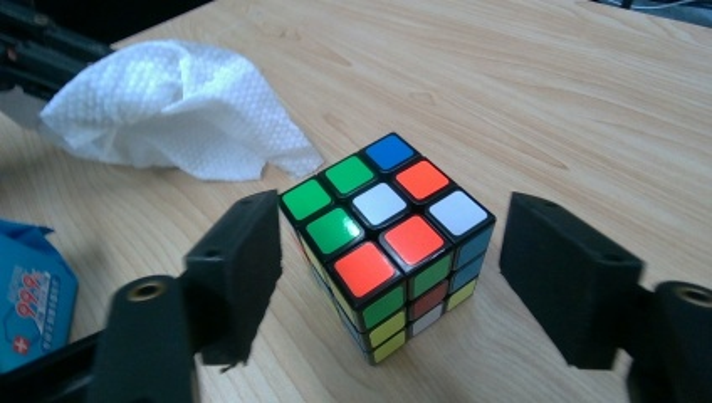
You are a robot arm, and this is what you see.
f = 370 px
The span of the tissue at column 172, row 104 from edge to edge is seven centimetres.
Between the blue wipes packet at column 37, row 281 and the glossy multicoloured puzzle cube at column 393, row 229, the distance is sixteen centimetres.
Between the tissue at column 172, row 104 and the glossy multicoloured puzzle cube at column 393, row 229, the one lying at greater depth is the tissue.
